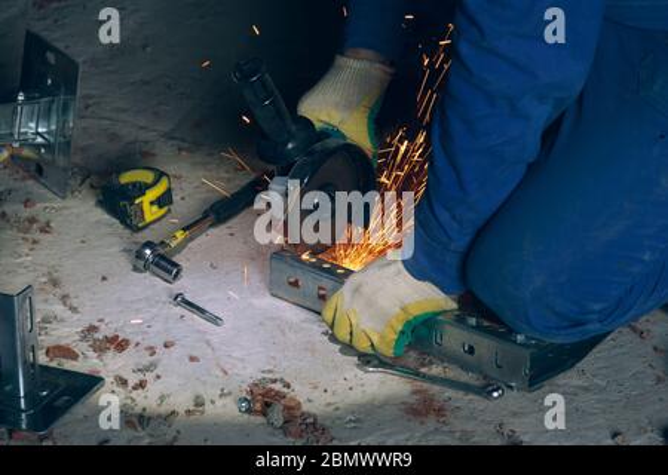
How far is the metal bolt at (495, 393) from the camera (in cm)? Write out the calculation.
Edges: (485, 392), (505, 392)
Real size ≈ 4.8 cm
Size in the image = 505 − 485 = 20 px
Focal length ≈ 1130 px
Depth = focal length × real size ÷ size in the image = 1130 × 4.8 ÷ 20 = 271.2 cm
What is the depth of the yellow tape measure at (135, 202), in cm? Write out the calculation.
Edges: (98, 199), (173, 199)
Real size ≈ 22.1 cm
Size in the image = 173 − 98 = 75 px
Depth = focal length × real size ÷ size in the image = 1130 × 22.1 ÷ 75 = 333.0 cm
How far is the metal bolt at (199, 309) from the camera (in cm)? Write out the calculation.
Edges: (173, 295), (221, 325)
Real size ≈ 14.9 cm
Size in the image = √((221 − 173)² + (325 − 295)²) = 57 px
Depth = focal length × real size ÷ size in the image = 1130 × 14.9 ÷ 57 = 295.4 cm
